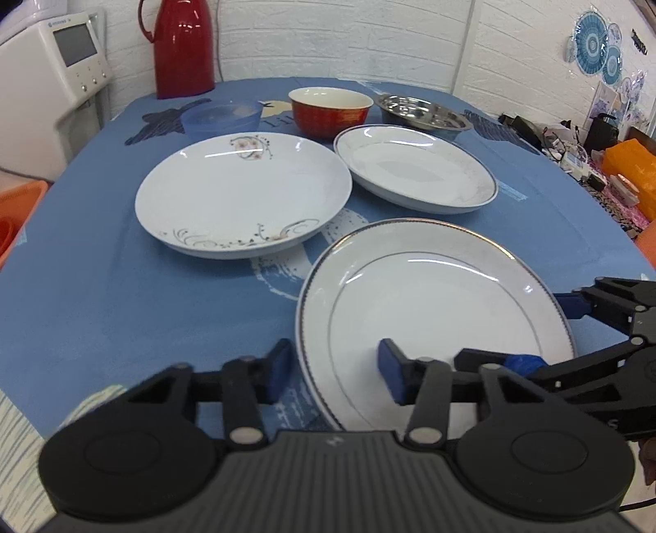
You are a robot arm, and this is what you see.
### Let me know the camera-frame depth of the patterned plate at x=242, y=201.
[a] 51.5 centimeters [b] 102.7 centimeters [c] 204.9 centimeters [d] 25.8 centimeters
d

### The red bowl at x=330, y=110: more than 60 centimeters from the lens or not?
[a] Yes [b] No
b

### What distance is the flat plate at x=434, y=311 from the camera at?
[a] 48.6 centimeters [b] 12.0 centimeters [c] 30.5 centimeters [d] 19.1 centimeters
d

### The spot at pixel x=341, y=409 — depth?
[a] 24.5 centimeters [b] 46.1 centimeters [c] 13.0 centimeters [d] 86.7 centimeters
c

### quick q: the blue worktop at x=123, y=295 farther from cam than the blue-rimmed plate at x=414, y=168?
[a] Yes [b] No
b

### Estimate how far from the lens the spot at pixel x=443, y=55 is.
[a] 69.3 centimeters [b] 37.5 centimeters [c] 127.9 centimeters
a

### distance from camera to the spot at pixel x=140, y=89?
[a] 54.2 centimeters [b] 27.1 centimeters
a

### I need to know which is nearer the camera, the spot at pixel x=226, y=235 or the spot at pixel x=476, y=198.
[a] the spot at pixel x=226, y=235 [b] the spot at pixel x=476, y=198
a

